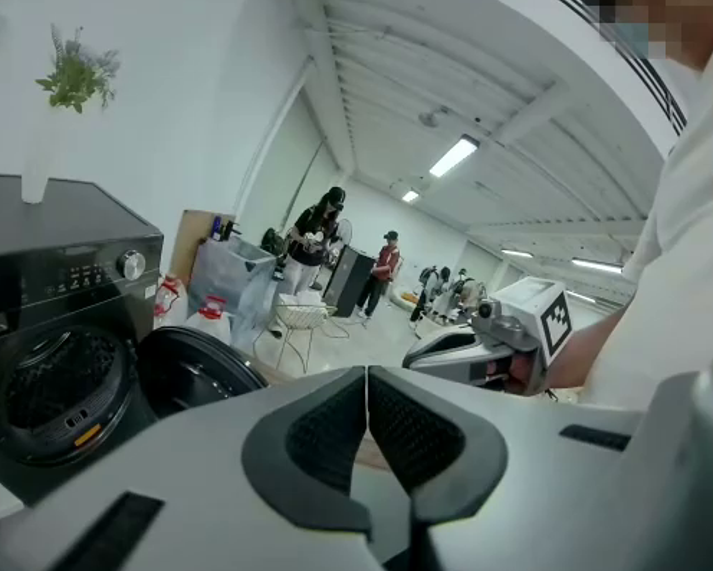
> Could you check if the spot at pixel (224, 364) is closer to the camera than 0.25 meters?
no
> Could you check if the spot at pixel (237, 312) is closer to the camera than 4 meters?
yes
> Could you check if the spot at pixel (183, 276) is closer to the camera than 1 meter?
no
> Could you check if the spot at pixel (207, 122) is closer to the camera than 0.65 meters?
no
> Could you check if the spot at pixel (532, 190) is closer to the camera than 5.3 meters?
yes
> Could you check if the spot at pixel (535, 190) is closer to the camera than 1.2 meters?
no
